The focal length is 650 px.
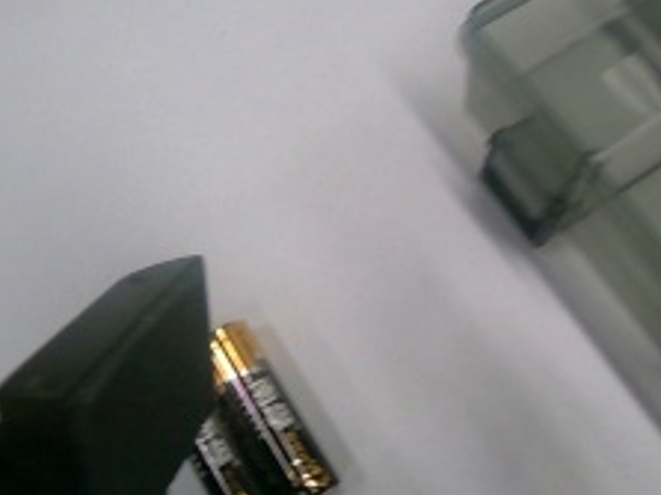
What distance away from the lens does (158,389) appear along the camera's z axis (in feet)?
0.265

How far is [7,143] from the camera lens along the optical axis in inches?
8.29

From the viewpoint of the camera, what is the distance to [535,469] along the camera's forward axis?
158 millimetres

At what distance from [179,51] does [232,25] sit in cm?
1.9

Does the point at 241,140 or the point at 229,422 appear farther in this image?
the point at 241,140

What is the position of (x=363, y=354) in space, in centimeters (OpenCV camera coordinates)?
(0.9, 2.9, 17.4)

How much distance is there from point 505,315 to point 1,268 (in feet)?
0.472

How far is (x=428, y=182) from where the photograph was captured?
0.616 feet

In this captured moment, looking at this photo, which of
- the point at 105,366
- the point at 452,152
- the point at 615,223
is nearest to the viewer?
the point at 105,366

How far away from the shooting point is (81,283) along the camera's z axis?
0.192 metres

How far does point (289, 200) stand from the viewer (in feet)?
0.629

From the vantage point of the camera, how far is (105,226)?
0.197 meters

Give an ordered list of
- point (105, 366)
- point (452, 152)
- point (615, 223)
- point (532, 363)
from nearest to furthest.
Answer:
point (105, 366) → point (615, 223) → point (532, 363) → point (452, 152)

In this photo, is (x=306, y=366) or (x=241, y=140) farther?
(x=241, y=140)

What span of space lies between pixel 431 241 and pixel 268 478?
0.251 ft

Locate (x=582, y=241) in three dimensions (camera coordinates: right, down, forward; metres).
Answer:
(0.067, -0.002, 0.164)

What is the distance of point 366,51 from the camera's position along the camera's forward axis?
20.5 cm

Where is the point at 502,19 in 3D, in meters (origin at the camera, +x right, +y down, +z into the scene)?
(0.044, -0.059, 0.162)

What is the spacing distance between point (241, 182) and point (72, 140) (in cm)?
5.5

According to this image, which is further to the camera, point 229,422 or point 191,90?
point 191,90

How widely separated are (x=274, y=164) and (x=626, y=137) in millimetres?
101

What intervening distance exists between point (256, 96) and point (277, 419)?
101 millimetres

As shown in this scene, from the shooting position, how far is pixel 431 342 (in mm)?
172
